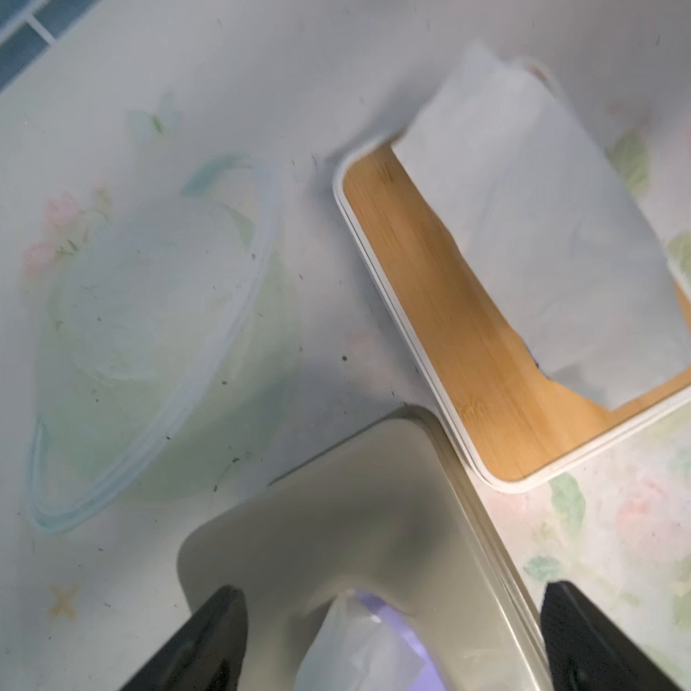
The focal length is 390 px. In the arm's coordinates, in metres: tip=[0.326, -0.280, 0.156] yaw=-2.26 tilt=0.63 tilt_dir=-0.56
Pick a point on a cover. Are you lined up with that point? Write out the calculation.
Cover: at (333, 508)
Where the gripper would land if it went straight down: (405, 544)
Offset right in the picture ≈ -0.026 m
Offset up in the picture ≈ 0.011 m
Picture right, in the arm's axes = (cos(yaw), sin(yaw)) = (cos(-2.26), sin(-2.26)) = (-0.636, -0.772)
Picture up, in the arm's axes = (-sin(yaw), cos(yaw)) = (0.772, -0.636)
Move = offset right × picture right + offset up × picture up = -0.026 × (-0.636, -0.772) + 0.011 × (0.772, -0.636) = (0.025, 0.013) m
Goal = tip + move = (0.326, -0.280) + (0.025, 0.013) = (0.351, -0.267) m
Length of the move = √(0.025² + 0.013²) = 0.028 m
Lined up (within 0.02 m)? 0.028 ≥ 0.02, so no
